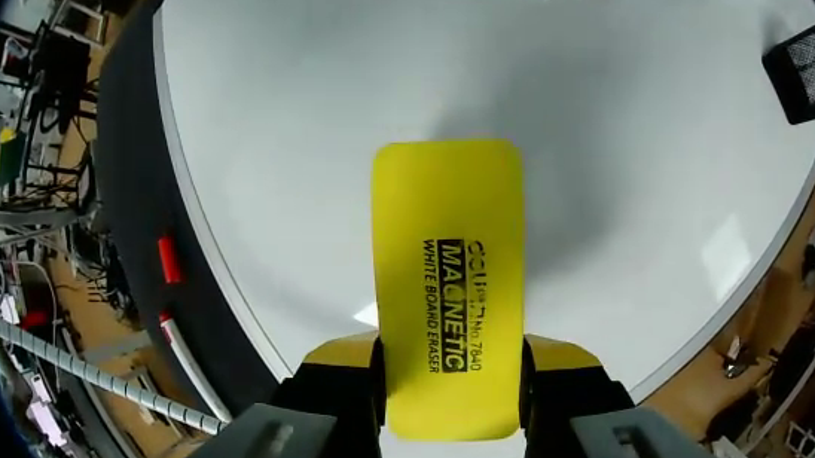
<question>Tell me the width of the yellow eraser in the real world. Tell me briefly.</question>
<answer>Around 4.3 centimeters across.</answer>
